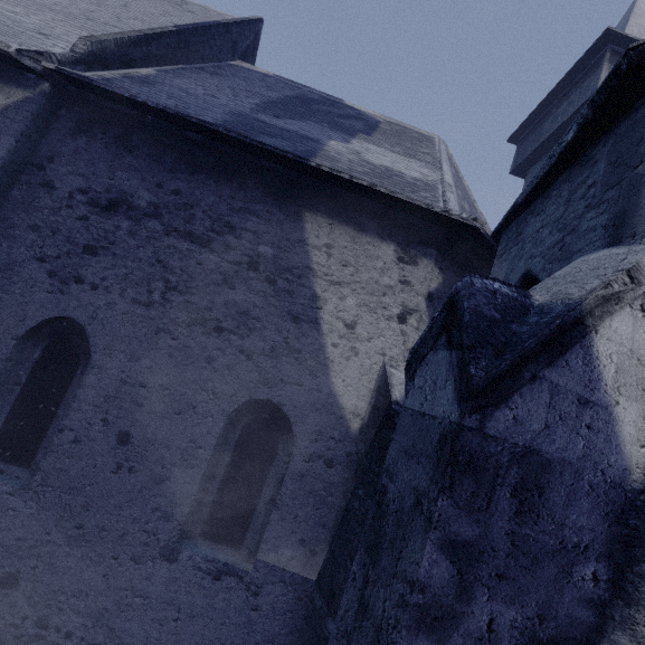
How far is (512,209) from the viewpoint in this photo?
4.57 m

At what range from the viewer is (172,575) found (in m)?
4.44

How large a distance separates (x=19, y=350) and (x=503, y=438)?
5860 mm

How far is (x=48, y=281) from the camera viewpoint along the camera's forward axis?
193 inches

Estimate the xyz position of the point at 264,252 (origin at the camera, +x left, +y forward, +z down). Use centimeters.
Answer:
(82, 510, -101)

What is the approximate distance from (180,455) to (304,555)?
199cm

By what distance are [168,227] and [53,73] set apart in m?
2.65

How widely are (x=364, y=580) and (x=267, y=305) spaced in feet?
12.0

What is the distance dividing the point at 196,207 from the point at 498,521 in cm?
509

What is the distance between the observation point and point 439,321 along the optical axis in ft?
6.48

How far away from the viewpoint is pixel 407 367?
2.10m

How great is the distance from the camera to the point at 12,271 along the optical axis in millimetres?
4905

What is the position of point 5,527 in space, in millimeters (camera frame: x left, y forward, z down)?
(3798, 4447, 2444)

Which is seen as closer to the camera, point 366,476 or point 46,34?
point 366,476

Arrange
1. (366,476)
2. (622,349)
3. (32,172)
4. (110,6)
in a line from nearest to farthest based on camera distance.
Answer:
(622,349)
(366,476)
(32,172)
(110,6)

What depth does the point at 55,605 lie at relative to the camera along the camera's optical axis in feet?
14.3

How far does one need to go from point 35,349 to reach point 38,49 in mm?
4049

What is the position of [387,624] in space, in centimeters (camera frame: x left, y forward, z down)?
(-28, 155, 128)

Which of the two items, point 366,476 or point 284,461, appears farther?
point 284,461

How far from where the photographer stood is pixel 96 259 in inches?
196

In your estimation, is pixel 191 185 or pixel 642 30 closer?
pixel 191 185

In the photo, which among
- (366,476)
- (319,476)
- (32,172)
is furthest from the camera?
(32,172)

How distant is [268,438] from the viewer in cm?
492
